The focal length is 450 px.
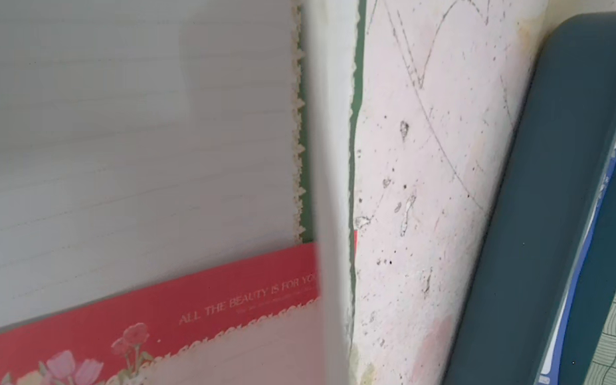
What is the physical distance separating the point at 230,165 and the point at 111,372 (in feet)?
0.25

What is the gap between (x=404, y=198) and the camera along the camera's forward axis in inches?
9.84

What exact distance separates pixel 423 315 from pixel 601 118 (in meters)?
0.17

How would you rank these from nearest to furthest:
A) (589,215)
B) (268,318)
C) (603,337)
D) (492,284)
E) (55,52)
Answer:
1. (55,52)
2. (268,318)
3. (589,215)
4. (492,284)
5. (603,337)

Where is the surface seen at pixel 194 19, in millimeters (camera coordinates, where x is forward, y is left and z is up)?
(143, 33, 47)

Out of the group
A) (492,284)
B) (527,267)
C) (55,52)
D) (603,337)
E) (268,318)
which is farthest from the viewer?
(603,337)

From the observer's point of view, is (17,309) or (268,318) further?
(268,318)

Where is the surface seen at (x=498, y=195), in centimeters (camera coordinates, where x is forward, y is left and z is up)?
(34.4, -15.1, -0.3)

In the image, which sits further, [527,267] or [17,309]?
[527,267]

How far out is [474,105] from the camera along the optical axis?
0.28 metres

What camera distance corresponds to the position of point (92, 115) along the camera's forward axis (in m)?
0.13

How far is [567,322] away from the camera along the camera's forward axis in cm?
47.8

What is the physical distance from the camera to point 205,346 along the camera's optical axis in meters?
0.17

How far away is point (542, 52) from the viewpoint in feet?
1.08

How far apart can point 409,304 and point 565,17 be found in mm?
250

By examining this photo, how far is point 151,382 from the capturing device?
15.6cm

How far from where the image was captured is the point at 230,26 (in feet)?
0.50

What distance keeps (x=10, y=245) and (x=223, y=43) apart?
8.1cm

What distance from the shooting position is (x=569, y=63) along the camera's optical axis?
0.995 feet

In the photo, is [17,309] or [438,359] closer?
[17,309]

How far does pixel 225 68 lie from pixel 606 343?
83.7cm

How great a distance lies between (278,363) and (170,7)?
13.9 centimetres

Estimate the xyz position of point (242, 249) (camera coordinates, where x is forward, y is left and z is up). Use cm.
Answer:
(17.3, 2.4, -2.1)
